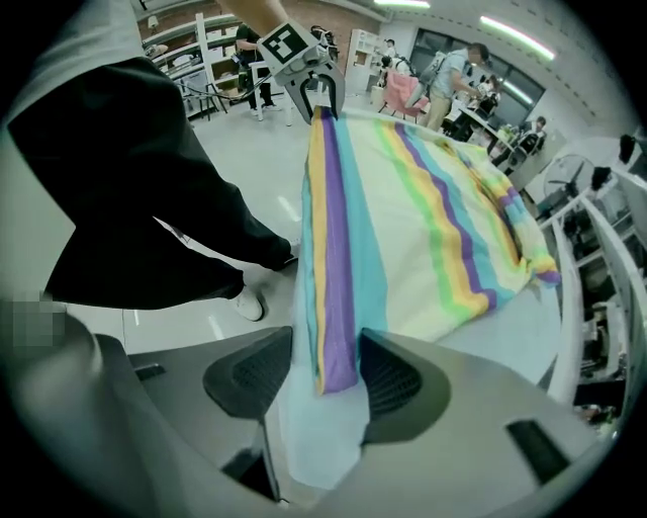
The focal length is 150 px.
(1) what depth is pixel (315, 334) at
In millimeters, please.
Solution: 95 millimeters
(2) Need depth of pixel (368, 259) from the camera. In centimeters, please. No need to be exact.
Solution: 12 centimeters
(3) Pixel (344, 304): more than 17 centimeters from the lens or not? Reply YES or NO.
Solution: NO
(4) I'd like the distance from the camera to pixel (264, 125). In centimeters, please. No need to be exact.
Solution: 151 centimeters
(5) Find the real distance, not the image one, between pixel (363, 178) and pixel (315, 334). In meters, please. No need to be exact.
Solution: 0.17 meters
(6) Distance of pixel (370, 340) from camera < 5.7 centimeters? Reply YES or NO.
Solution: NO
